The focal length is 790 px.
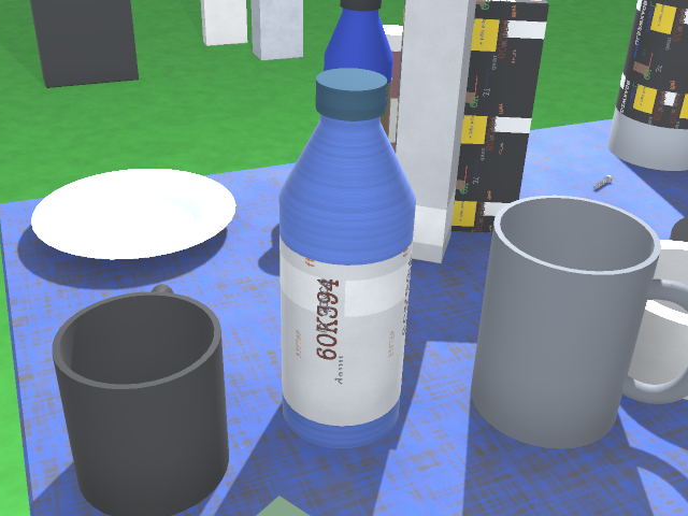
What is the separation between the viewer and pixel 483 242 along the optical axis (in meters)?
0.585

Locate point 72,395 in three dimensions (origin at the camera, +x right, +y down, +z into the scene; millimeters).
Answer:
(-111, 56, 330)

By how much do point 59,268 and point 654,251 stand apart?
37.7cm

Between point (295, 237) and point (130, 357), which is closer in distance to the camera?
point (295, 237)

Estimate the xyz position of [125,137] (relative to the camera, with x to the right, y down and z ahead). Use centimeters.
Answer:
(-73.9, -40.9, 271.0)

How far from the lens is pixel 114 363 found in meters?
0.389

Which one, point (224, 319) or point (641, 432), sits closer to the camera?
point (641, 432)

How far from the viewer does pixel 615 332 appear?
1.209ft

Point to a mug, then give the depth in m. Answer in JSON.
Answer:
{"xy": [573, 320], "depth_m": 0.362}

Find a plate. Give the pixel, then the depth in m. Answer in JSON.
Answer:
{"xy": [133, 214], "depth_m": 0.599}

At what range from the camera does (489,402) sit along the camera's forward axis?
1.352 ft

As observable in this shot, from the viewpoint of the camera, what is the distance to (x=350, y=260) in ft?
1.126

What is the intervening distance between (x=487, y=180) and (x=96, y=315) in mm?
311

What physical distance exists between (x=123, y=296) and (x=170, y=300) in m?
0.022

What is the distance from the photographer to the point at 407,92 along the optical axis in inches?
19.77

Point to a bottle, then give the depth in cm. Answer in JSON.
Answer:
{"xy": [345, 269], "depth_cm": 34.5}

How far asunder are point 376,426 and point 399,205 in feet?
0.397

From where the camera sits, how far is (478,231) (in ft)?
1.960

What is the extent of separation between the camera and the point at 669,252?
19.20 inches
